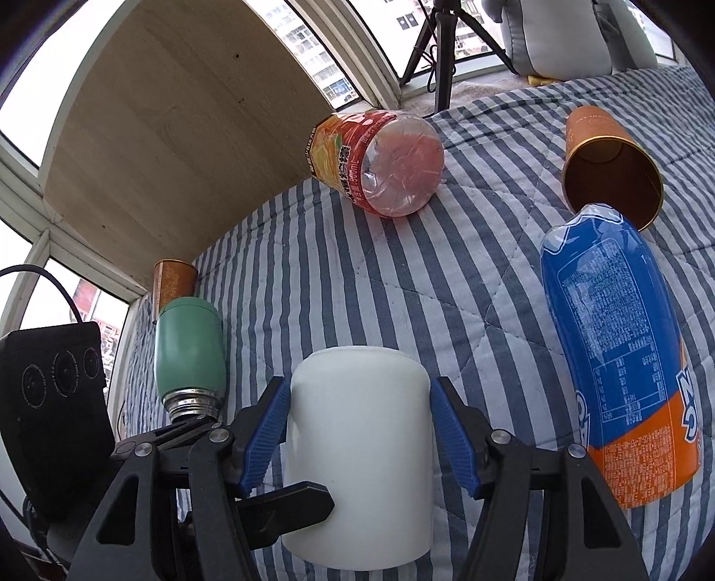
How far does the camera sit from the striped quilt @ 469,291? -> ~16 cm
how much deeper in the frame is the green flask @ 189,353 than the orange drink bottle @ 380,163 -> ~5 cm
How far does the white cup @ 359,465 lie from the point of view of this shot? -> ~9 cm
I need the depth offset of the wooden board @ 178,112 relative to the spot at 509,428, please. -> ~12 cm
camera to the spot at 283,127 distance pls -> ~28 cm
